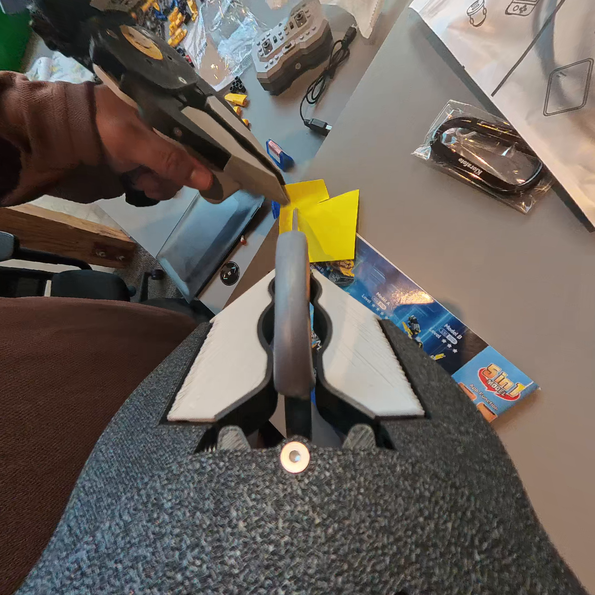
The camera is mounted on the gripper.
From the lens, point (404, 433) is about 0.060 m away.
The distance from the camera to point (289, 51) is 0.312 m.
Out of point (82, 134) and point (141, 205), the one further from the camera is point (141, 205).
